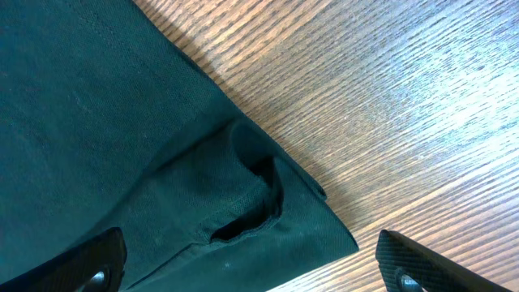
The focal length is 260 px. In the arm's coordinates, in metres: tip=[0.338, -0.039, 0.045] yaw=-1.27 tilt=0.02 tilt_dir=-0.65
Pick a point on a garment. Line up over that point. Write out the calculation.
Garment: pixel (135, 154)
Spot straight below the gripper: (256, 176)
Offset right in the image ~ -0.067 m
Offset up in the image ~ 0.007 m
Image right, in the arm's axes = (cos(yaw), sin(yaw)) = (cos(-1.27), sin(-1.27)) = (0.296, -0.955)
Image up, in the arm's axes = (-sin(yaw), cos(yaw)) = (0.955, 0.296)
Move = offset right * image right + offset up * image up = -0.067 * (0.296, -0.955) + 0.007 * (0.955, 0.296) = (-0.013, 0.066) m
Goal = tip + move = (0.338, -0.039) + (-0.013, 0.066) = (0.325, 0.027) m
Length of the move = sqrt((-0.013)**2 + 0.066**2) = 0.067 m
Lined up before the move (within 0.02 m)? 0.067 >= 0.02, so no
